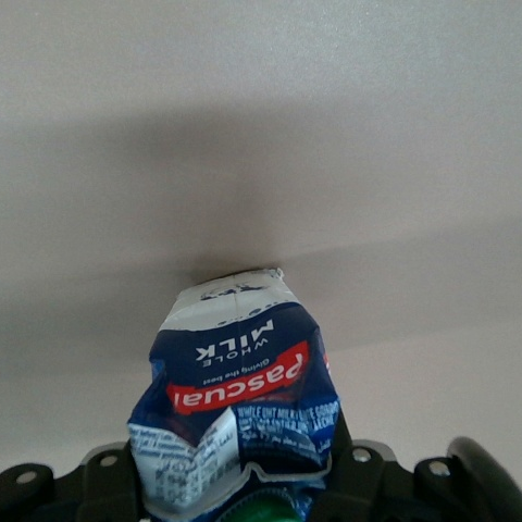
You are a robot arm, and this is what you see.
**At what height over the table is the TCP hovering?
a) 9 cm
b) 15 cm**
b) 15 cm

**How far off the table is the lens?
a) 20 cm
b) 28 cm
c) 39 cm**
b) 28 cm

